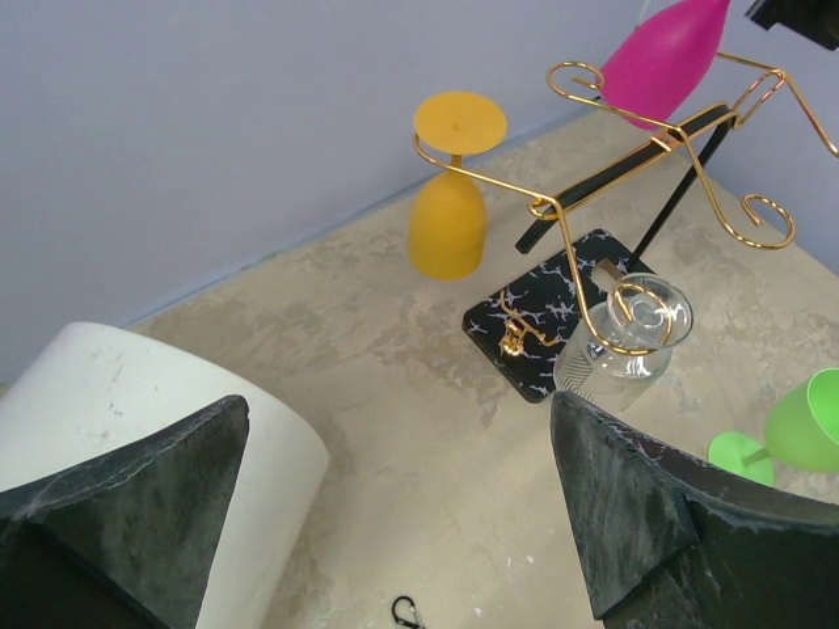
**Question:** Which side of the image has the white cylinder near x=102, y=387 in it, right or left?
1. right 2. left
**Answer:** 2.

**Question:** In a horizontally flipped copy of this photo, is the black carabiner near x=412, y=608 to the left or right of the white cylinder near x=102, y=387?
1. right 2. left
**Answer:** 2.

